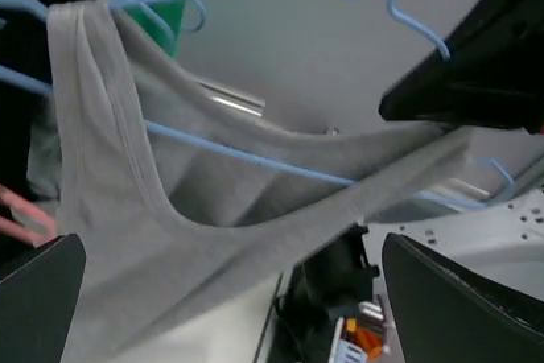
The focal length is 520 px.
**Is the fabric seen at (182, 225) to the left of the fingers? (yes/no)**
yes

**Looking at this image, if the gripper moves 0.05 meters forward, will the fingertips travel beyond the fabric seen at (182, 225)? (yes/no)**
no

